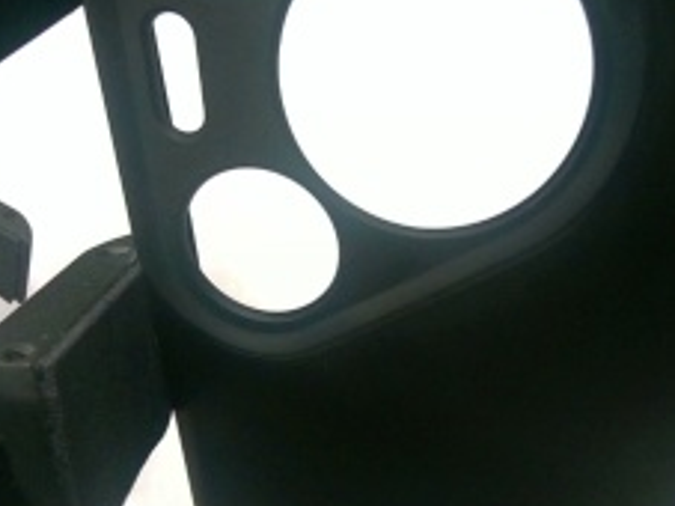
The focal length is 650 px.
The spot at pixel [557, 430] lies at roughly 8 centimetres from the camera.
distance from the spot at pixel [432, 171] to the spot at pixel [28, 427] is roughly 22 centimetres
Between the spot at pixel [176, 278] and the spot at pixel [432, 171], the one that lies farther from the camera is the spot at pixel [432, 171].
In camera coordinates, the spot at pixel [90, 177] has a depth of 34 centimetres.
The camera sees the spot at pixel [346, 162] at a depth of 29 centimetres.
